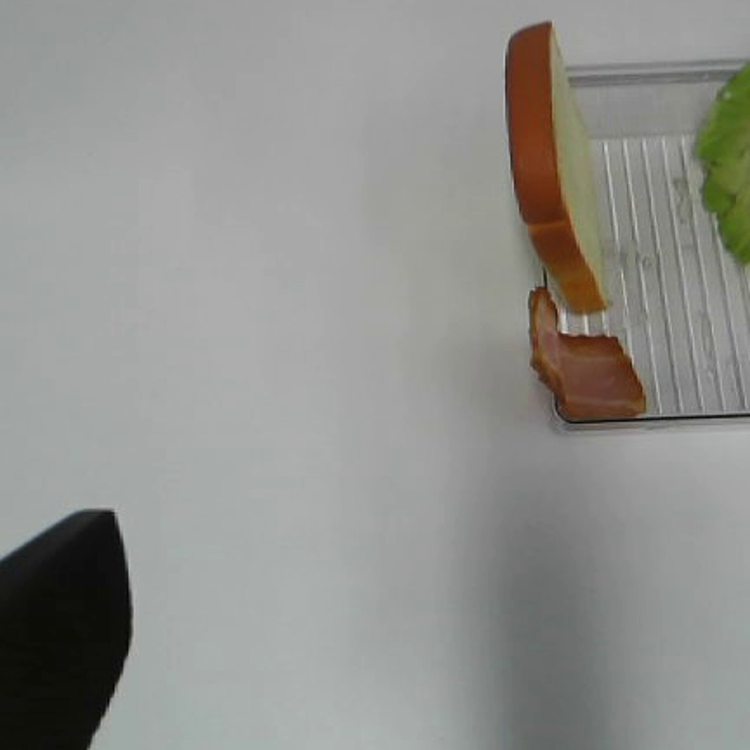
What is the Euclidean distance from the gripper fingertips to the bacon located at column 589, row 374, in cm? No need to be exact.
33
